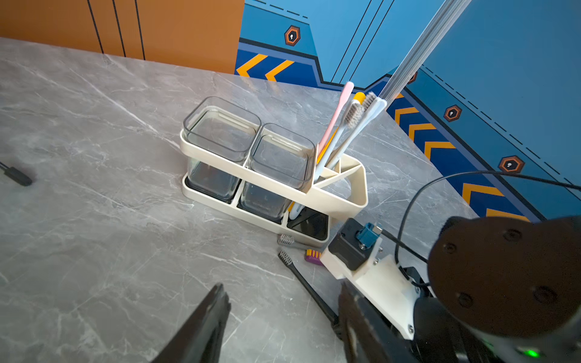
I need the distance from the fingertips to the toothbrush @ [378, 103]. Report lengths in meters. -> 0.210 m
